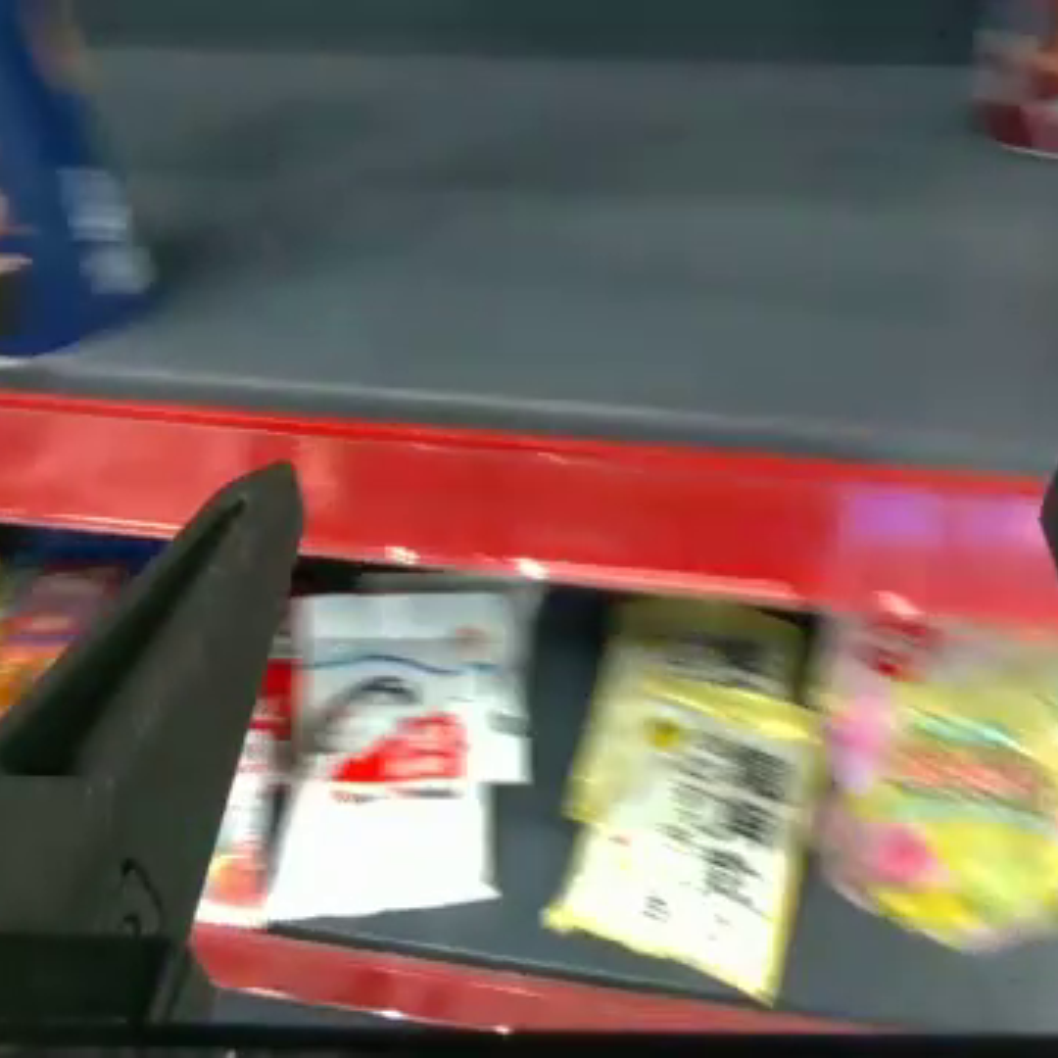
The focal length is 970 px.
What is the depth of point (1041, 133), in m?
0.36
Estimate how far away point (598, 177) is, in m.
0.37
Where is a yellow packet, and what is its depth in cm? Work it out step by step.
Position in the image: (692, 847)
Endpoints: (660, 956), (750, 692)
Apparent size = √((750 − 660)² + (956 − 692)²) = 279 px
Physical size ≈ 18.0 cm
Depth = focal length × physical size / apparent size = 970 × 18.0 / 279 = 62.6 cm
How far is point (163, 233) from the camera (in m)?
0.35
